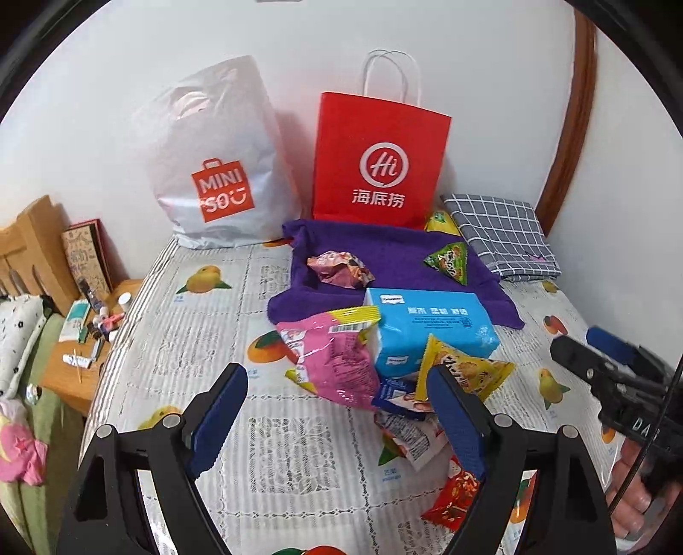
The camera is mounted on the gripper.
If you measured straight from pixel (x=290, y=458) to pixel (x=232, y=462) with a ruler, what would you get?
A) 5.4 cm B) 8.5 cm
A
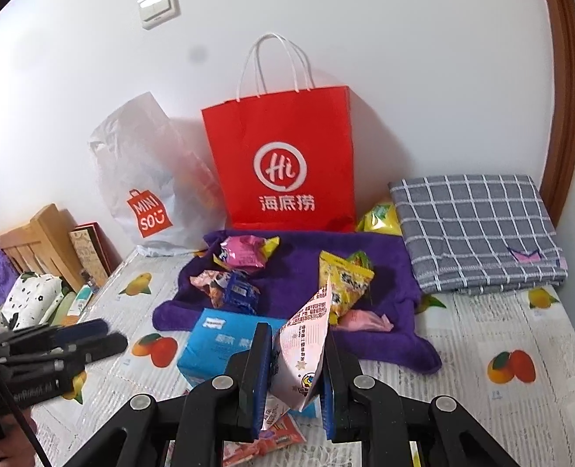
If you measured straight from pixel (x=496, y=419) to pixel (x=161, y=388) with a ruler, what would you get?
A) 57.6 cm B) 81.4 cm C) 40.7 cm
C
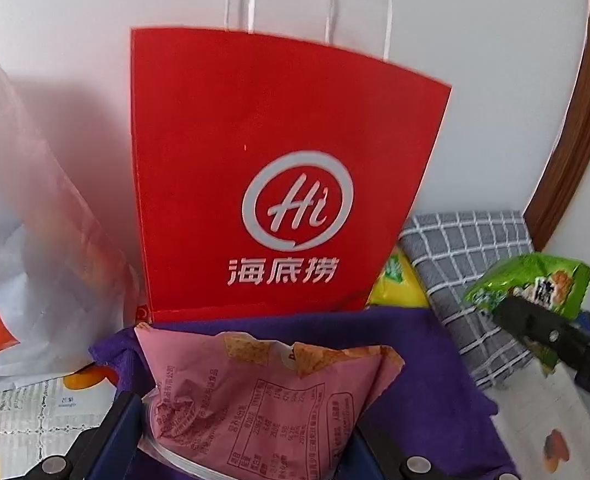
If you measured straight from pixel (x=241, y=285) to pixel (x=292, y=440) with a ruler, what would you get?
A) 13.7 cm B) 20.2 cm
B
